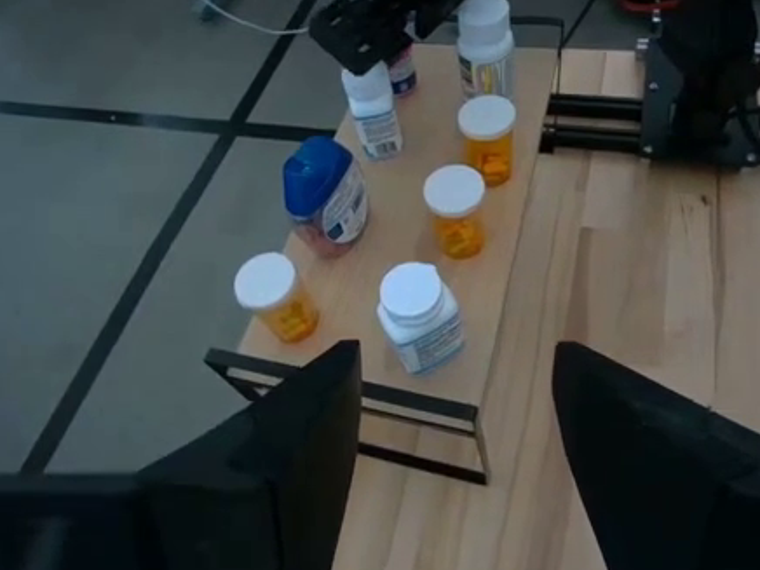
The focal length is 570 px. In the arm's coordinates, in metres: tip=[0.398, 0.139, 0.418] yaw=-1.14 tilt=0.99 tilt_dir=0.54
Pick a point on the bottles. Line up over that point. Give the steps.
Bottles: at (422, 323)
Where the gripper would land: below the picture
Gap right in the picture ≈ -0.042 m
Gap up in the picture ≈ 0.136 m
Picture right, in the arm's axes = (cos(yaw), sin(yaw)) = (cos(-1.14), sin(-1.14)) = (0.418, -0.909)
Picture up, in the arm's axes = (-sin(yaw), cos(yaw)) = (0.909, 0.418)
Move = gap right · picture right + gap up · picture up = -0.042 · (0.418, -0.909) + 0.136 · (0.909, 0.418) = (0.106, 0.095) m
Target = tip + move = (0.398, 0.139) + (0.106, 0.095) = (0.504, 0.234) m
Length of the move = √(0.106² + 0.095²) = 0.142 m
Lined up already (within 0.02 m)? 0.142 ≥ 0.02, so no
